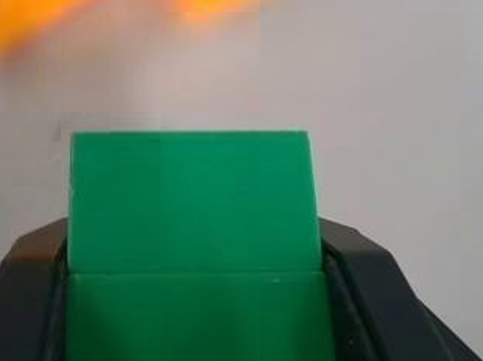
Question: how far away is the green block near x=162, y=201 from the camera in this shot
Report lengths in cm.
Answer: I'd estimate 8 cm.

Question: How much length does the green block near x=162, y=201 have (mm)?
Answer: 32 mm.

